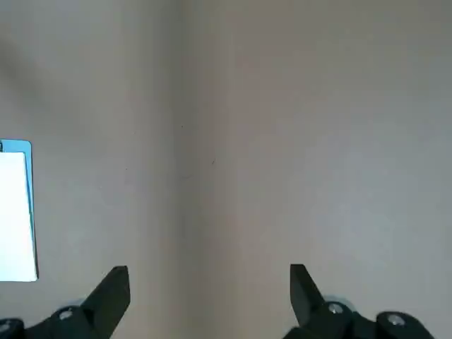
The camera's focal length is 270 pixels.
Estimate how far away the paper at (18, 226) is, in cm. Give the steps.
True size ≈ 29.4 cm
Opposite edges: (18, 152), (18, 280)
Apparent size = 280 - 152 = 128 px
Distance from the camera = focal length * true size / apparent size = 270 * 29.4 / 128 = 62.0 cm
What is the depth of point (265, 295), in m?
0.613
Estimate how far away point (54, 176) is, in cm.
60.2
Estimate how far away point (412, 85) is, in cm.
56.0
